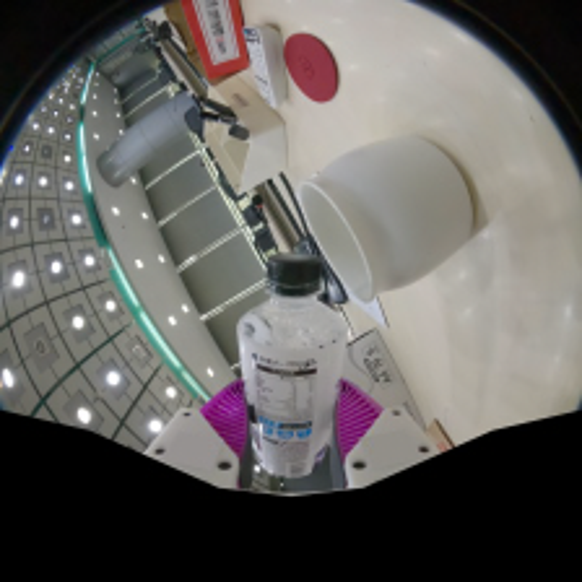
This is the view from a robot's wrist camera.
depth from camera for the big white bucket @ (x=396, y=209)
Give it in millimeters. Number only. 85
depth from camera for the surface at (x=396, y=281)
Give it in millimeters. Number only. 99
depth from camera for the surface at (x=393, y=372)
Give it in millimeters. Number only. 451
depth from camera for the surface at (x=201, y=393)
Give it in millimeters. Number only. 3432
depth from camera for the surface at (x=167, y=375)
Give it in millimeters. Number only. 2835
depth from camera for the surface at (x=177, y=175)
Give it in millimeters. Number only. 4865
